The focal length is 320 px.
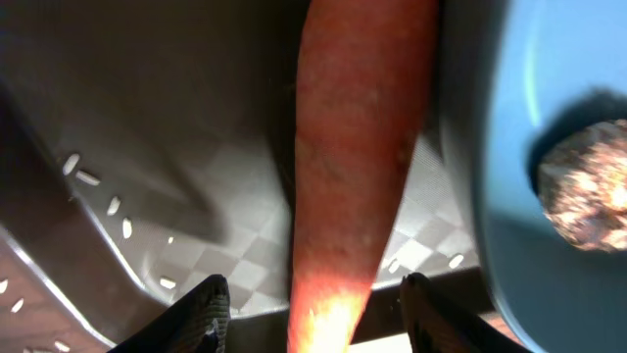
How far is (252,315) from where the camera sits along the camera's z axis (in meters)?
0.13

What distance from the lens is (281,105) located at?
88 mm

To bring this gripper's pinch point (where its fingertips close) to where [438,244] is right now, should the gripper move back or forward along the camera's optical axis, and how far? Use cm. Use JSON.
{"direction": "forward", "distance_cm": 2.5}

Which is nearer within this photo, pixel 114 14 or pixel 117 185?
pixel 114 14

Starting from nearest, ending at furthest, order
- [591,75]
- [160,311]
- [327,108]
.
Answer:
[327,108], [591,75], [160,311]

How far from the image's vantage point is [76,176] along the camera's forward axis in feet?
0.30

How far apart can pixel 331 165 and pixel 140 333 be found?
0.167 ft

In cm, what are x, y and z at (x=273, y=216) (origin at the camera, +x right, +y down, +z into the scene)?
(-1.4, 1.3, 10.5)

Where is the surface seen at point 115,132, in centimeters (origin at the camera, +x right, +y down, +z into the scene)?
(-5.5, -1.2, 8.6)

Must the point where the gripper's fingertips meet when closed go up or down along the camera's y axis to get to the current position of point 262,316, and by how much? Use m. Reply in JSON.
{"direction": "down", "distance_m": 0.022}

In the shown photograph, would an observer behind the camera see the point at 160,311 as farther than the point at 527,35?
Yes

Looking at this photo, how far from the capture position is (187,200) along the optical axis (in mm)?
99

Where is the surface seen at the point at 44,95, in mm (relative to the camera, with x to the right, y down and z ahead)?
(-69, -21, 79)

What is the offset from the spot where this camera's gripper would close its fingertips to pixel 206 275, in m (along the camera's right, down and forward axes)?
(-0.039, 0.002, 0.019)

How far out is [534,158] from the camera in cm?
9.9

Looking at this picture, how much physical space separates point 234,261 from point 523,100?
10.5 cm

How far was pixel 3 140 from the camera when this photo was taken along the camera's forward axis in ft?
0.27

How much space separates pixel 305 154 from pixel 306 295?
0.04 metres

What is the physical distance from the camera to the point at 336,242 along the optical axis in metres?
0.08

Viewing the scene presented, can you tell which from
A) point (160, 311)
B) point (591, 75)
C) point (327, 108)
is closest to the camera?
point (327, 108)

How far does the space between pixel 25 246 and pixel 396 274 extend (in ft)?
0.42

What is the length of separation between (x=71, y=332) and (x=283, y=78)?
12.8 cm

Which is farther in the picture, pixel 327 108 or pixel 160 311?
pixel 160 311

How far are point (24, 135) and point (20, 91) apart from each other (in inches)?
0.48

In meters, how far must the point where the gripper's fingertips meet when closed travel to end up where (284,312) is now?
0.04

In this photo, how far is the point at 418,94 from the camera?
0.225 feet

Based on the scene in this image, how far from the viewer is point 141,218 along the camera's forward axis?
0.10m
